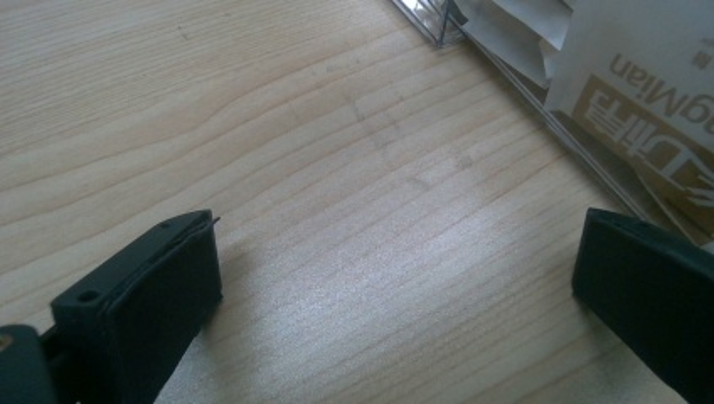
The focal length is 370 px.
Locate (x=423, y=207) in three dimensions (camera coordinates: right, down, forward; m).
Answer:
(0.021, 0.002, 0.118)

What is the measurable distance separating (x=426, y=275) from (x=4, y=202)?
0.449 feet

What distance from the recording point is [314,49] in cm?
14.7

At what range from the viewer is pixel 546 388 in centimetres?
9.6

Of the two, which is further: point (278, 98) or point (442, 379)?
point (278, 98)

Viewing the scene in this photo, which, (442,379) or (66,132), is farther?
(66,132)

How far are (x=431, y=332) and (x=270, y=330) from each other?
4.5cm

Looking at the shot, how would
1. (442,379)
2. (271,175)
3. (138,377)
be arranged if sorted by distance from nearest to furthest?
(138,377), (442,379), (271,175)

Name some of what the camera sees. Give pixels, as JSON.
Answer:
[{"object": "sachet", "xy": [640, 93]}]

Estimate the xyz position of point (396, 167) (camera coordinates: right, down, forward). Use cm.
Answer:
(1.3, -1.2, 12.4)

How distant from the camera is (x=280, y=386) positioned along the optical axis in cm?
9.6

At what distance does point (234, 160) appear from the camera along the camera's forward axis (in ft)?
0.411

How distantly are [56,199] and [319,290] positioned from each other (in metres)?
0.092

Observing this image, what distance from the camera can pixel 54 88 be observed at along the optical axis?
0.456 feet

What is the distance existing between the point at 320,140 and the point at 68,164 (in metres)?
0.087

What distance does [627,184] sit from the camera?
118 mm

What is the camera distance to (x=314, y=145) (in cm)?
12.8

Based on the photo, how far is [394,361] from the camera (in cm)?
9.9
